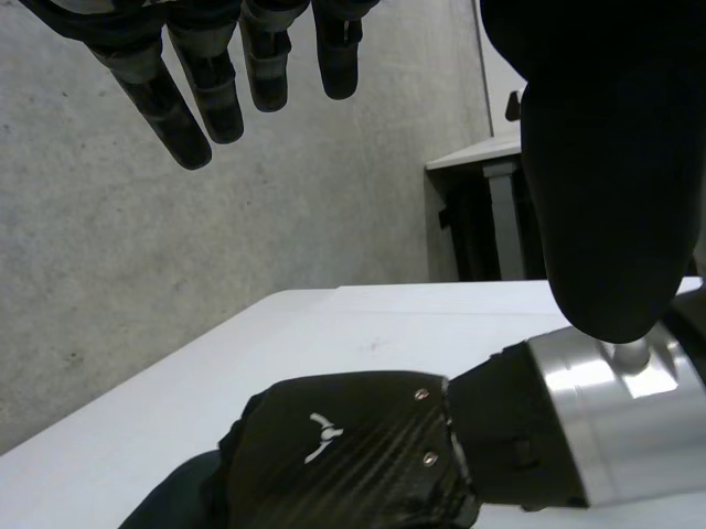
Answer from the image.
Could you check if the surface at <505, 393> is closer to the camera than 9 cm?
no
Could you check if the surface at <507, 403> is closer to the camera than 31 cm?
yes
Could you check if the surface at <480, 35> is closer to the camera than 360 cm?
yes
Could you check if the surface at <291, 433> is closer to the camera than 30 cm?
yes
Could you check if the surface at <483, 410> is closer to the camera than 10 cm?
no
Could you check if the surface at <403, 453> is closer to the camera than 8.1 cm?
no
